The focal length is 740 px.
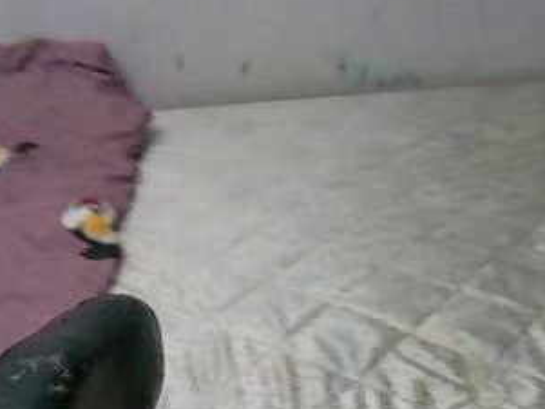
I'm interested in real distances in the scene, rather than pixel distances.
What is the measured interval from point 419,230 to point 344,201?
5.06 inches

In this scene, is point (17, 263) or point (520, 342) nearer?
point (520, 342)

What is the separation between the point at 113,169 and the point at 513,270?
583 millimetres

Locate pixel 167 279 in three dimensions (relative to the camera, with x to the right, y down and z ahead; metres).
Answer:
(-0.119, 0.087, 0.858)

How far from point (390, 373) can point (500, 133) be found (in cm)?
64.5

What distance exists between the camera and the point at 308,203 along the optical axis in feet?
3.307

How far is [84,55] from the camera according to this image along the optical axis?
132.5 centimetres

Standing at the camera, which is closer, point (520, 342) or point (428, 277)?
point (520, 342)

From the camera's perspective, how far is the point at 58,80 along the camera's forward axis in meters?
1.270

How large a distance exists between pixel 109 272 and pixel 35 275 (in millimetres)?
80

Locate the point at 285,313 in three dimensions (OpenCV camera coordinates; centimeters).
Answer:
(1.3, 11.5, 77.3)

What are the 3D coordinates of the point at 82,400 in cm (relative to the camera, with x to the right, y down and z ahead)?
(-1.9, 2.0, 7.4)

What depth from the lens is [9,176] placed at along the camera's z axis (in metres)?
1.082

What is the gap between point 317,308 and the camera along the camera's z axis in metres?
0.778

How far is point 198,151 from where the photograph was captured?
1208mm

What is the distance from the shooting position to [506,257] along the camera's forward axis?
84.1 centimetres

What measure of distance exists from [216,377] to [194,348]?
5.5cm

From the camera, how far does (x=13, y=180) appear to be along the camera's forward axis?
106.8cm

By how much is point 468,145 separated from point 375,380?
591mm

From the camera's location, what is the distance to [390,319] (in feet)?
2.460
